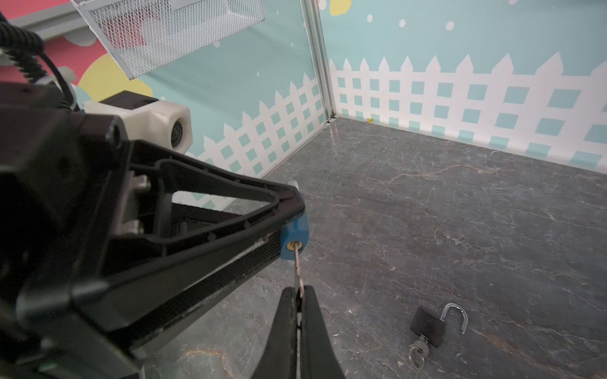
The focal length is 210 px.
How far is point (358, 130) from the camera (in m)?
0.629
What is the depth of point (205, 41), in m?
0.352
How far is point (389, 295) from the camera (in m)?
0.310
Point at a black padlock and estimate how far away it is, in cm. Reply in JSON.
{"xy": [426, 325], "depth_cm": 26.6}
